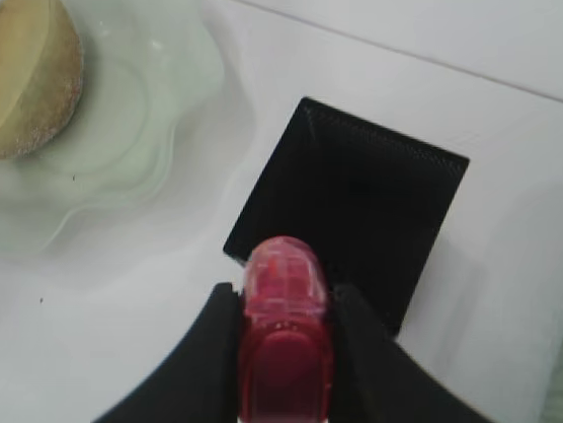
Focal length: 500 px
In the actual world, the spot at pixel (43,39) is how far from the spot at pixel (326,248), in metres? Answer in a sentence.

The actual distance between the spot at pixel (43,39) and the spot at pixel (326,248) is close to 0.214 metres.

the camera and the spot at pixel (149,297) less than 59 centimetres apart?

yes

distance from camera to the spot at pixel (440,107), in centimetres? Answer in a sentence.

From where the picture was taken, the spot at pixel (440,107) is about 30.7 centimetres away.

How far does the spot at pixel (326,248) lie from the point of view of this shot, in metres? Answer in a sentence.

Measured from the camera, the spot at pixel (326,248) is 0.286 metres away.

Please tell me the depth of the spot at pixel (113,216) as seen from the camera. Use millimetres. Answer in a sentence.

The z-distance from the camera to the spot at pixel (113,216) is 326 millimetres.

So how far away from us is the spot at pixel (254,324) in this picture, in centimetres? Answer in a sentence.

Relative to the camera, the spot at pixel (254,324) sits at a depth of 9.4 centimetres.

